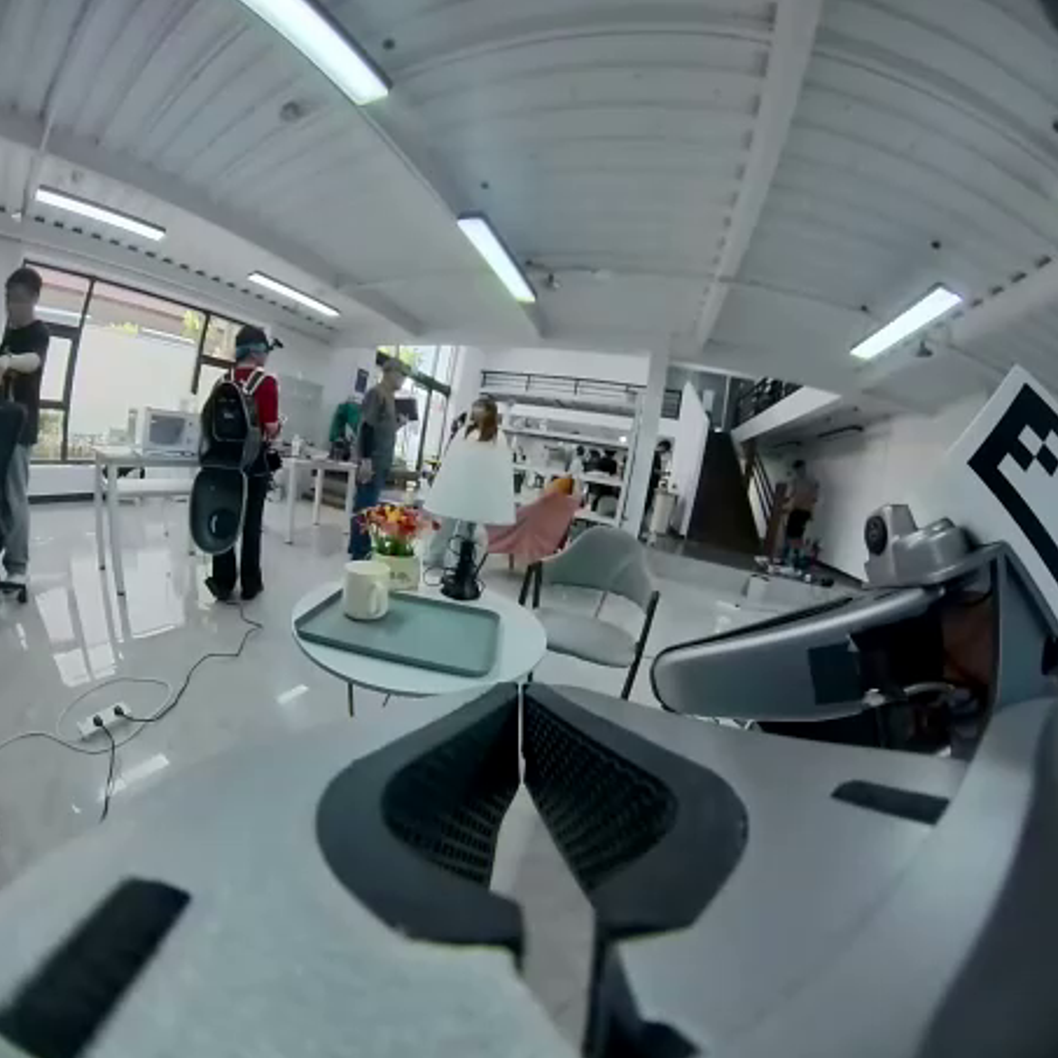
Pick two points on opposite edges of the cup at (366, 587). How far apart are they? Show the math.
True size ~ 10.4 cm
Endpoints: (366, 561), (366, 620)
Size in pixels = 620 - 561 = 59 px
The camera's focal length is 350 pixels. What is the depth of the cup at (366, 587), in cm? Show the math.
Distance = focal length * true size / size in pixels = 350 * 10.4 / 59 = 61.7 cm
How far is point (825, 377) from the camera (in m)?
3.230
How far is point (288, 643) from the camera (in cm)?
147.8
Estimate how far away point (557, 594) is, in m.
2.807
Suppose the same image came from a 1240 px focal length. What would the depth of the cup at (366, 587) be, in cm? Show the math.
Distance = focal length * true size / size in pixels = 1240 * 10.4 / 59 = 218.6 cm
